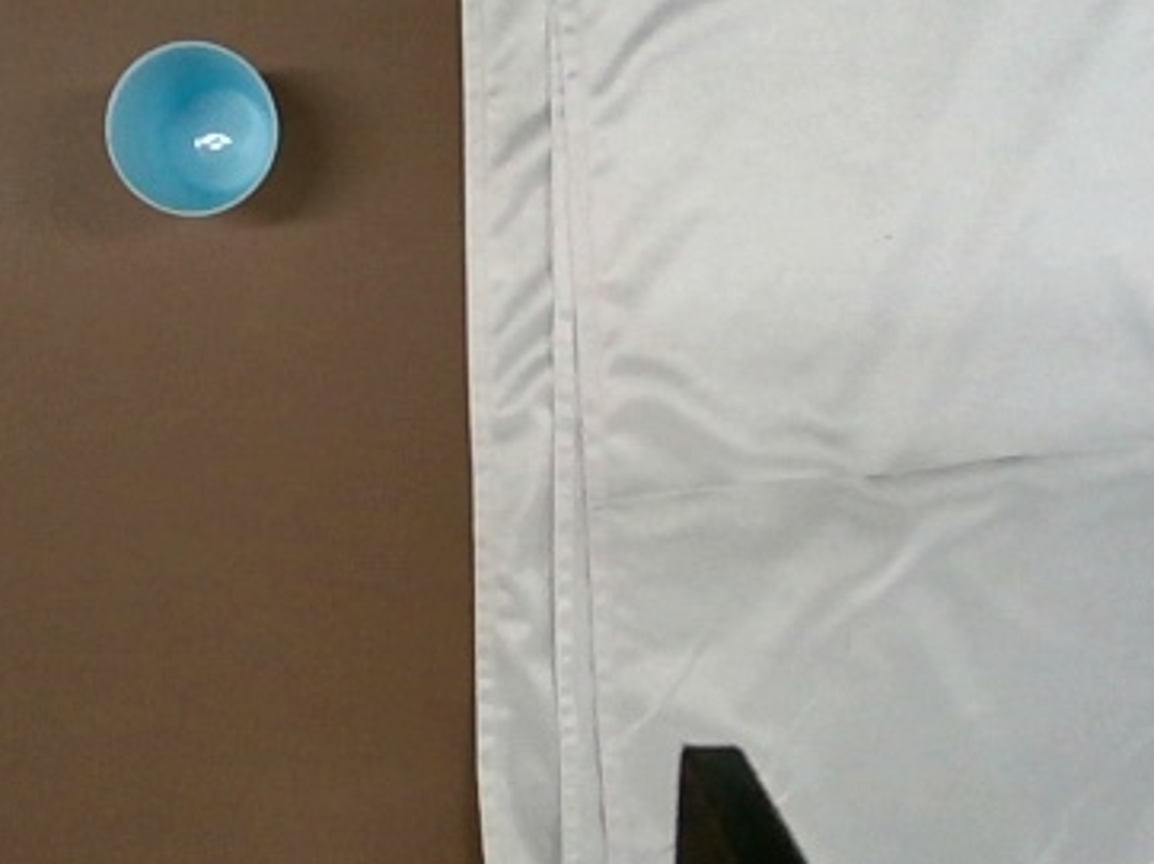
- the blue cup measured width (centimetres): 8.0
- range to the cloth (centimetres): 61.7
